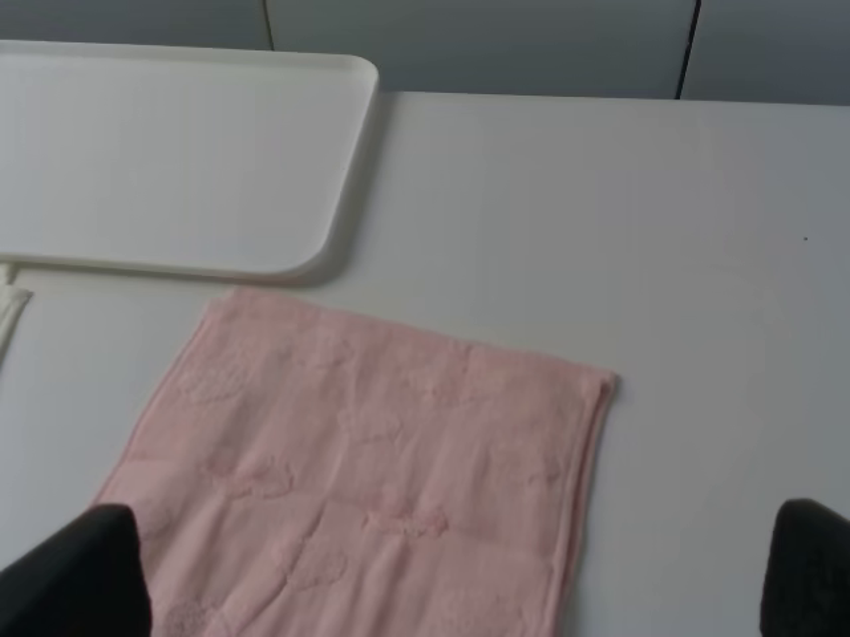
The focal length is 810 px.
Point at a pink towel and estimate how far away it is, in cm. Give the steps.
Pixel: (332, 474)
Edges: (127, 445), (578, 542)
Span in the image = sqrt((578 - 127)**2 + (542 - 445)**2) = 461 px
Actual span ~ 23.1 cm
Depth = focal length * actual span / span in the image = 810 * 23.1 / 461 = 40.6 cm
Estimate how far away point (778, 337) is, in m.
0.455
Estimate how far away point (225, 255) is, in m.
0.503
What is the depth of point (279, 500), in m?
0.393
